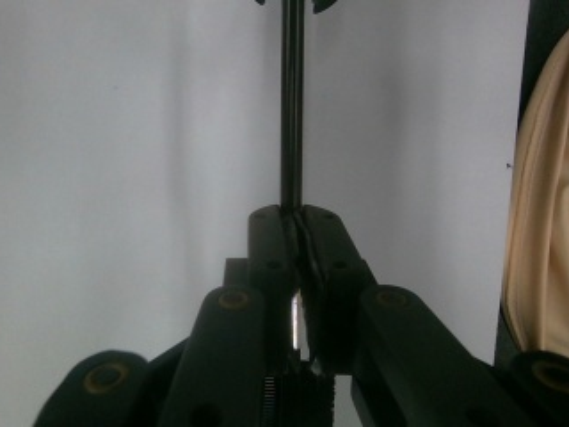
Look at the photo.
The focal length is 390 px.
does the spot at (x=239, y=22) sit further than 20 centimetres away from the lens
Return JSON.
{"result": false}
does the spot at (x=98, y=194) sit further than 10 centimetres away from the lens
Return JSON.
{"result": true}
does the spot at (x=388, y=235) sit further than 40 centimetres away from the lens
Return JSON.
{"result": false}
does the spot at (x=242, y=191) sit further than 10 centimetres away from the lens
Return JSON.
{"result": true}
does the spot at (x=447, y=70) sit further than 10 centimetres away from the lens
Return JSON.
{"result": true}
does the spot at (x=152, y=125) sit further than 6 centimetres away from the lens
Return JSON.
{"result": true}
